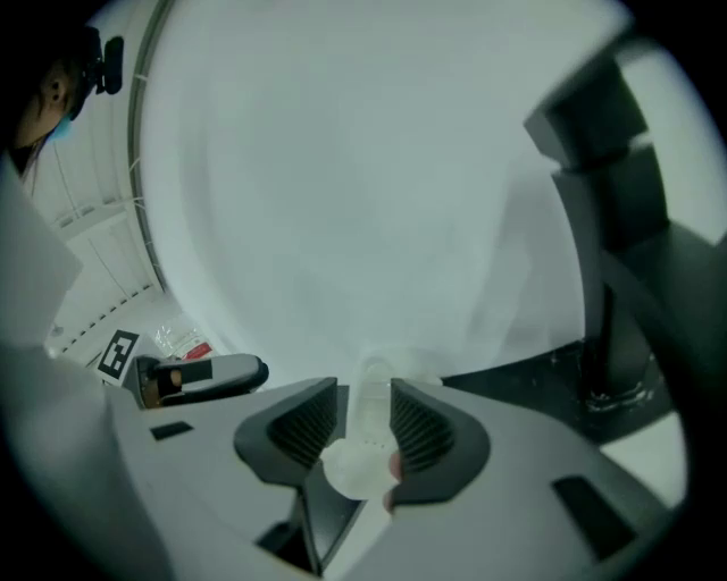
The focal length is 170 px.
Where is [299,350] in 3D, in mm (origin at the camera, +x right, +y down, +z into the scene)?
(-132, 122, 328)

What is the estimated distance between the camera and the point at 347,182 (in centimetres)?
13.2

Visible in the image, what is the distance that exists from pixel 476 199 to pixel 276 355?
497 millimetres

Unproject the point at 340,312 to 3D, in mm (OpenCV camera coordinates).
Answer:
(-30, 29, 217)

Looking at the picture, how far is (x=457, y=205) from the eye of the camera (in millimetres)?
107

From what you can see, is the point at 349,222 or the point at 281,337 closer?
the point at 349,222

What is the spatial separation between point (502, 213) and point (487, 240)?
21 millimetres

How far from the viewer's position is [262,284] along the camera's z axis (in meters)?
0.271

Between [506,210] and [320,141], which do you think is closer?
[506,210]

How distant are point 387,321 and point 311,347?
18.0 cm

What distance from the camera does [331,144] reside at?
0.119 metres

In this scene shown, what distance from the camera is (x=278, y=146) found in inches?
5.40

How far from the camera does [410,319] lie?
17.4 centimetres

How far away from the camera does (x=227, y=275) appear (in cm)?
32.7

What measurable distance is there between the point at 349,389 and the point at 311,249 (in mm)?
254

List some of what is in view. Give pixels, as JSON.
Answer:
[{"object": "dish", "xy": [366, 455]}]

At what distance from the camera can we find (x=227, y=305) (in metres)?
0.423
